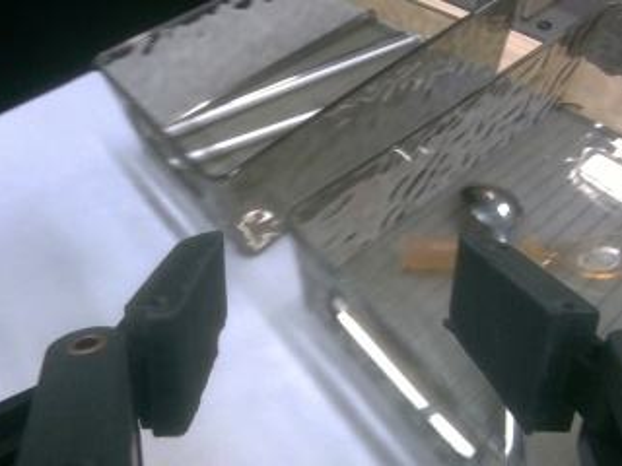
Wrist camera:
Operator: Give the depth of the spot at (234, 402) relative to the camera.
Robot: 8.6 inches
Operator: 20 inches: is the spot at (100, 65) farther than that from the camera?
Robot: no
Operator: If you measured straight from the spot at (100, 65) to the spot at (238, 296) with a ruler, what would you get?
Robot: 7.0 inches
Operator: closer to camera: the spot at (381, 152) or the spot at (385, 45)?
Robot: the spot at (381, 152)
Operator: Tell me the distance between the camera and the spot at (115, 272).
Robot: 10.6 inches
Operator: Checking: how far is the spot at (385, 45) from the spot at (381, 152)?
Robot: 8.5 inches
